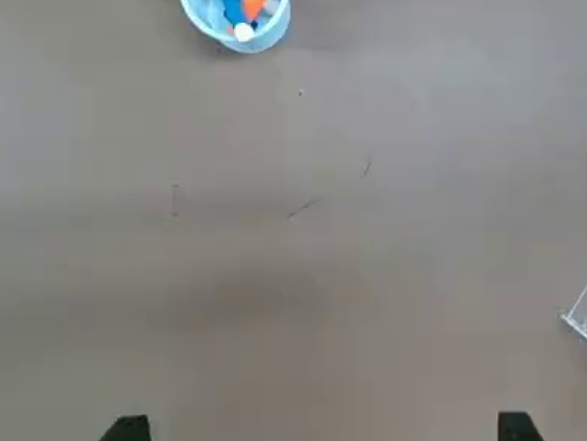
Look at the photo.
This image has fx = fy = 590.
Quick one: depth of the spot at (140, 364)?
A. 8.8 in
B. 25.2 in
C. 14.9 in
B
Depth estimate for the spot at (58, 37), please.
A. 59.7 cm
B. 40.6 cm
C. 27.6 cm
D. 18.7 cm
A
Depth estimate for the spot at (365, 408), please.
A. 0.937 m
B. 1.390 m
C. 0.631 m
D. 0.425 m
C
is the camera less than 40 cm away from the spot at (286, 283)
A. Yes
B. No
B
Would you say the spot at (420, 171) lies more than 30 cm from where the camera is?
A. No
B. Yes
B
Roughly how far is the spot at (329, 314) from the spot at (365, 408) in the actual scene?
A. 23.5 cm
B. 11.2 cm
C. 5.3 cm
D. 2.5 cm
B
